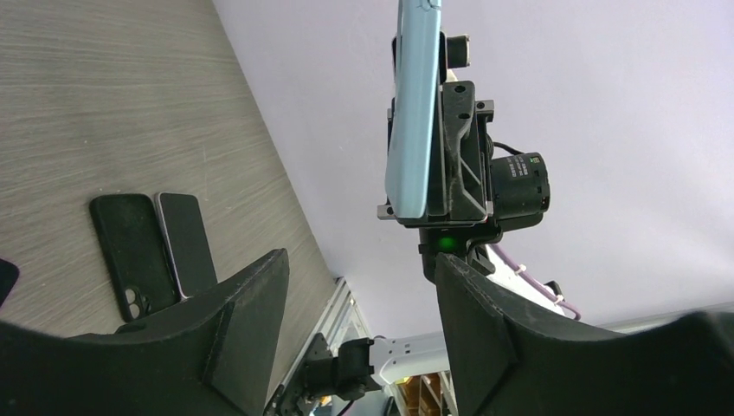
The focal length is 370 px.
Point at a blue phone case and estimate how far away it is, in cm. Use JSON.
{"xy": [406, 126], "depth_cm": 15.0}
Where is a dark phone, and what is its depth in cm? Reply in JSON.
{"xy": [123, 212], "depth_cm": 44.2}
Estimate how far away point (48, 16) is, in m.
0.435
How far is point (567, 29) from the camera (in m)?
0.690
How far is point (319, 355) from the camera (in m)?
0.733
